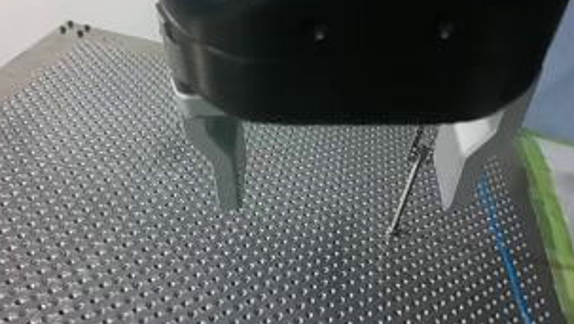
Depth-wise, which is further back, the spot at [484, 307] or the spot at [50, 25]?
the spot at [50, 25]

please estimate depth for the spot at [393, 271]
Use centimetres.
64.3 cm

Which has more distance from the camera: the spot at [21, 311] or the spot at [224, 234]?
the spot at [224, 234]

Give the depth of the spot at [4, 188] relative to the camera. Use centimetres.
64.1 cm

Find the distance between the spot at [220, 234] and the camera. Use centimetres.
64.3 cm

